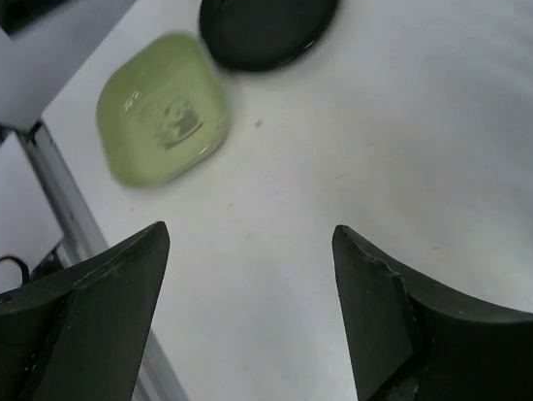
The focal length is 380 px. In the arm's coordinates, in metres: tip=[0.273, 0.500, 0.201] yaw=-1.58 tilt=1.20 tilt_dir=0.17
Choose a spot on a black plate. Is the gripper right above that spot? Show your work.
Black plate: pixel (268, 4)
Spot straight below the gripper: (349, 267)
Error right in the picture: about -0.063 m
Error up in the picture: about 0.261 m
Picture right, in the arm's axes = (cos(yaw), sin(yaw)) = (cos(-1.58), sin(-1.58)) = (-0.009, -1.000)
Picture up, in the arm's axes = (-sin(yaw), cos(yaw)) = (1.000, -0.009)
Move = error right * picture right + error up * picture up = -0.063 * (-0.009, -1.000) + 0.261 * (1.000, -0.009) = (0.262, 0.061) m
New position = tip + move = (0.273, 0.500) + (0.262, 0.061) = (0.535, 0.561) m
Length of the move = sqrt(0.262^2 + 0.061^2) = 0.269 m
Lined up (within 0.02 m)? 0.269 >= 0.02, so no
